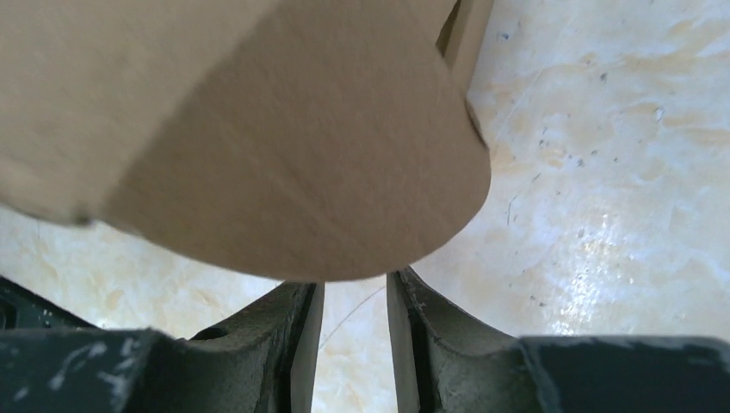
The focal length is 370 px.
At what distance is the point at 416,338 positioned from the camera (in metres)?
0.075

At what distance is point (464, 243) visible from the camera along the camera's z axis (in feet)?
0.678

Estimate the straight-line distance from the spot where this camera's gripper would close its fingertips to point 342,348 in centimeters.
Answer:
10.9

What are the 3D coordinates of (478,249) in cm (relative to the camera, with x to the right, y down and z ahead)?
(6.2, 2.3, 20.5)

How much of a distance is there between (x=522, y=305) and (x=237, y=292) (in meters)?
0.184

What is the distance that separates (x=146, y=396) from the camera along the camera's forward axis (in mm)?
33

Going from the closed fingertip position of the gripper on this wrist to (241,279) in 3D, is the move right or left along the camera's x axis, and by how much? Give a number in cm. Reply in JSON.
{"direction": "left", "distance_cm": 8.2}

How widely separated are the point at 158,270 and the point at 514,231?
25.4 cm

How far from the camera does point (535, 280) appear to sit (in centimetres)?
19.5

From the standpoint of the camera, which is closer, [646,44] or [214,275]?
[646,44]

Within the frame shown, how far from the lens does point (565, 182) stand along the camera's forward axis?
0.189m

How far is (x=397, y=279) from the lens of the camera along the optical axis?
115 millimetres

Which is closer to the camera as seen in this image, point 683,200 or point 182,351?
point 182,351

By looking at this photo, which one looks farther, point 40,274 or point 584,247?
point 40,274

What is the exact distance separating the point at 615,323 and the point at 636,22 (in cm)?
14.7

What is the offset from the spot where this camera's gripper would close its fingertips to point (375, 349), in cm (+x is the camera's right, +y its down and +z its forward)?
(1.0, 6.5, 7.7)

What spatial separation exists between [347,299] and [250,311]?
0.485ft

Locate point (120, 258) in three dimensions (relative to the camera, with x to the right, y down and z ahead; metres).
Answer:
(-0.197, 0.040, 0.296)

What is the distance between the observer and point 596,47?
18.3cm

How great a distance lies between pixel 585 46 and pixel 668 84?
0.041 m

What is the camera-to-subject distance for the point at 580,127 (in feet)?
0.611

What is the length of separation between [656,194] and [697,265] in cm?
3.7

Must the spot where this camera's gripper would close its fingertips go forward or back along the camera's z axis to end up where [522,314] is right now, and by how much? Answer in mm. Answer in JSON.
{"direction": "forward", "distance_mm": 49}

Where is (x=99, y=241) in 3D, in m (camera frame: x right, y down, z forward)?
(-0.218, 0.027, 0.302)

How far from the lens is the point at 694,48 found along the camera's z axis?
170mm

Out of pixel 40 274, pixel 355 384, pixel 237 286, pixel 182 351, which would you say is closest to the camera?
pixel 182 351

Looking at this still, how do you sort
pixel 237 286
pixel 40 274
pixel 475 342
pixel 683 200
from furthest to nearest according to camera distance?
pixel 40 274 → pixel 237 286 → pixel 683 200 → pixel 475 342
